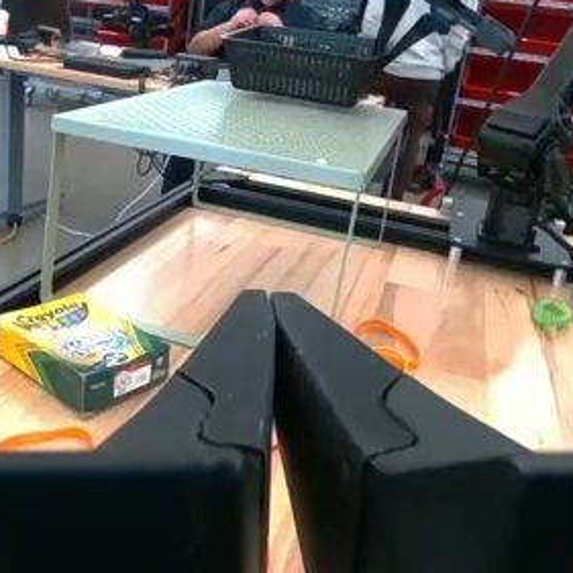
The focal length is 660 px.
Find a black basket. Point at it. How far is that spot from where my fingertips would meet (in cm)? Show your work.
Where the fingertips would meet: pixel (272, 327), depth ≈ 11.0 cm
Black basket: pixel (302, 64), depth ≈ 62.8 cm
Ahead = object depth - fingertip depth = 62.8 - 11.0 = 51.8 cm
Right of the fingertips ≈ 7.7 cm
Down from the fingertips ≈ -16.0 cm
Straight-line distance = √(ahead² + right² + down²) = √(51.8² + 7.7² + (-16.0)²) = 54.8 cm
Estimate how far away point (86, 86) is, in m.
2.18
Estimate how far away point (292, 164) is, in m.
0.43
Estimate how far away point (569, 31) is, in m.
0.71
